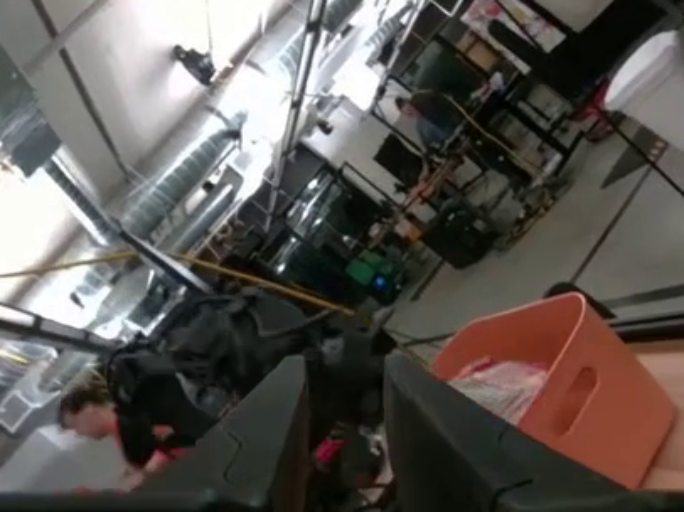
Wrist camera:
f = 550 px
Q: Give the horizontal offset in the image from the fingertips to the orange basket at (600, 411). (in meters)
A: For the orange basket at (600, 411): 0.222 meters right.
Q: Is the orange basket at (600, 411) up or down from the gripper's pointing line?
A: Go down.
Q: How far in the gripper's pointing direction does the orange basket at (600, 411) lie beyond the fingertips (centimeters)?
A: 26.1 centimeters along the approach axis.
